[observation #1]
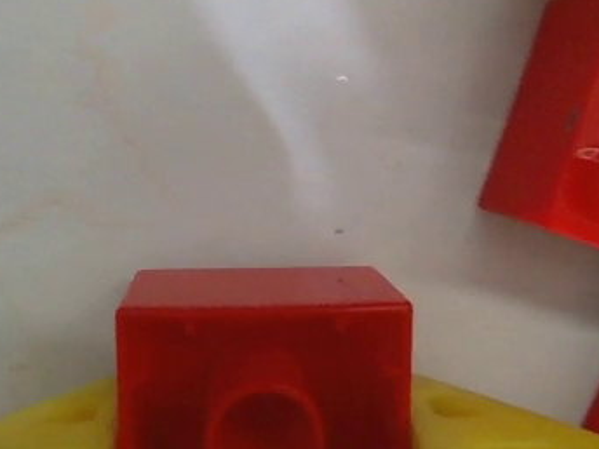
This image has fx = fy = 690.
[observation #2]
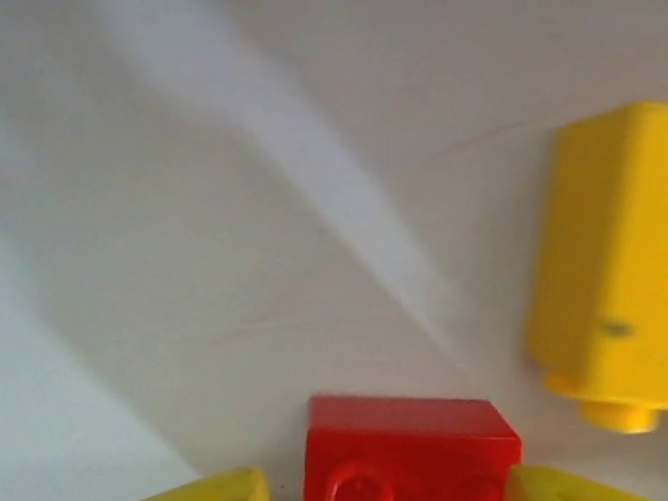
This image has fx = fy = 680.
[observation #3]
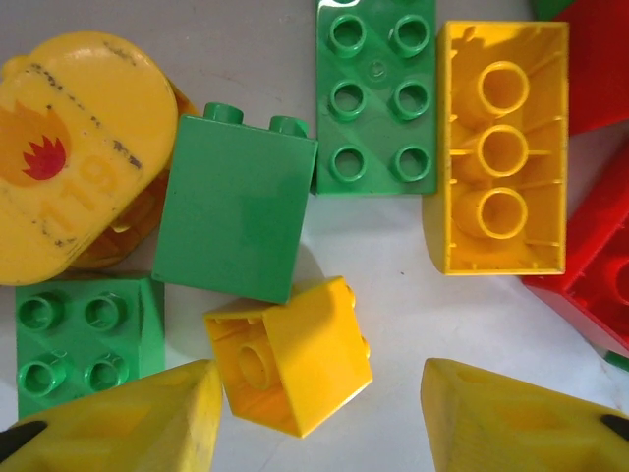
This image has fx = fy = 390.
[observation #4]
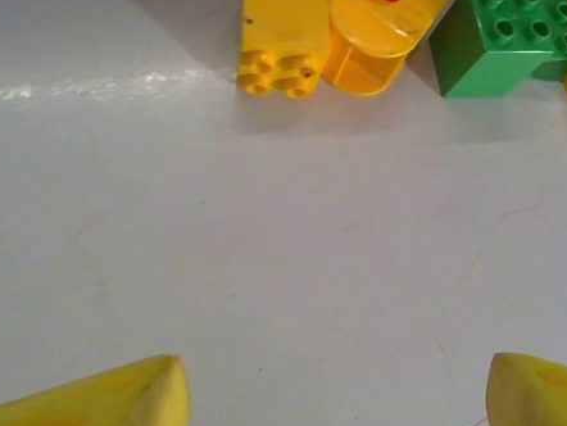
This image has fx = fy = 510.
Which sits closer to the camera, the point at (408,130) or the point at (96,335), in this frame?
point at (96,335)
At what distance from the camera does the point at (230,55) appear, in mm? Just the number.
207
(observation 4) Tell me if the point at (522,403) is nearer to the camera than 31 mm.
No
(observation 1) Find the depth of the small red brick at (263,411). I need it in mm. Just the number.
77
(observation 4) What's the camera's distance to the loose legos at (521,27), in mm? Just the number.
194
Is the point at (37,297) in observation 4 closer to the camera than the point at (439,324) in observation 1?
No
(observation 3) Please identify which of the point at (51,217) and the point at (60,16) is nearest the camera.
point at (51,217)
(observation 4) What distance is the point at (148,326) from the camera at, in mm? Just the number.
176
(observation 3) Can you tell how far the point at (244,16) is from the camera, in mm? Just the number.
116
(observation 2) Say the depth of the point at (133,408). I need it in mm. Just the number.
115
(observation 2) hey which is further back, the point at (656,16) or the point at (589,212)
point at (656,16)
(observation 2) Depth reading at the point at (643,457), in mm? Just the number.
117
